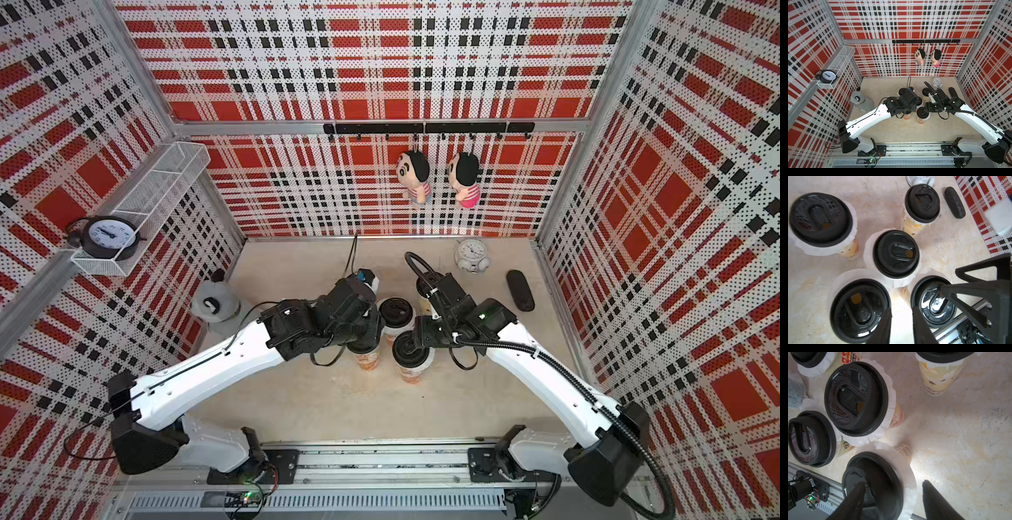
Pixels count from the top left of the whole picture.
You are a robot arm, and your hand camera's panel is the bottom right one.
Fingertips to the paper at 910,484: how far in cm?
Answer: 3.0
